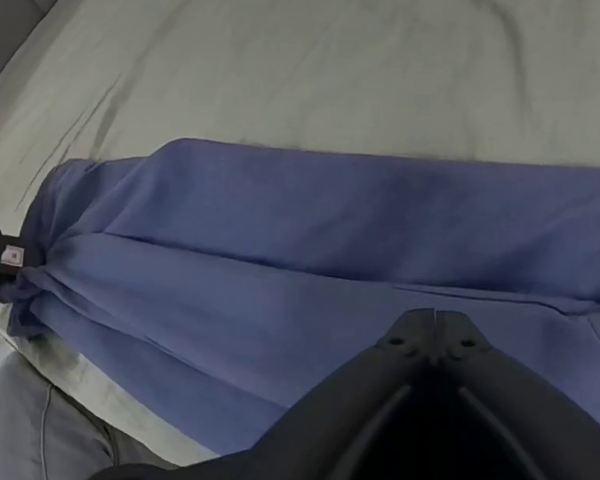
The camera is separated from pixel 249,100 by 12 in.
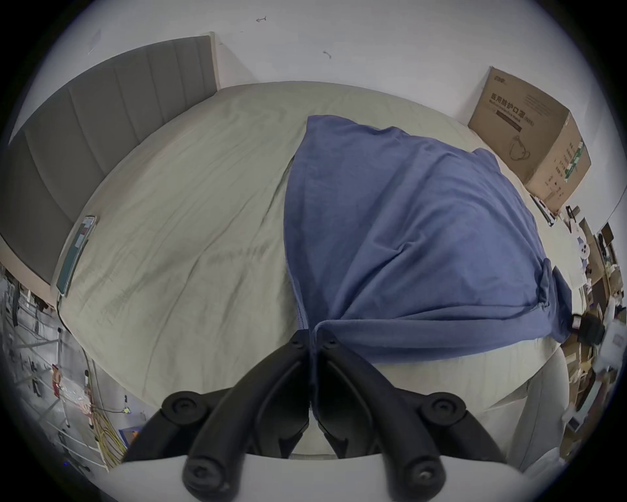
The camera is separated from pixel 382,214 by 8 in.
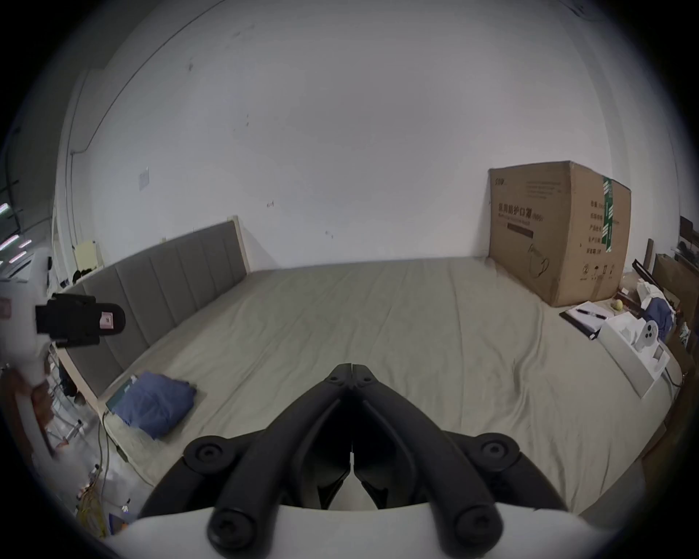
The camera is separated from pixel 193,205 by 47 in.
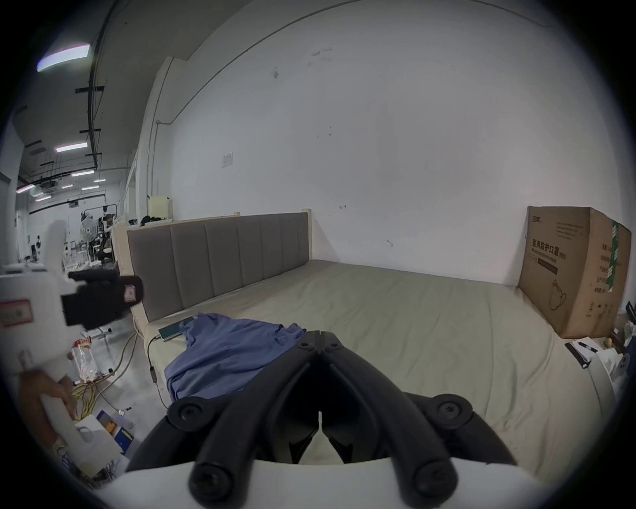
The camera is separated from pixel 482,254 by 33 in.
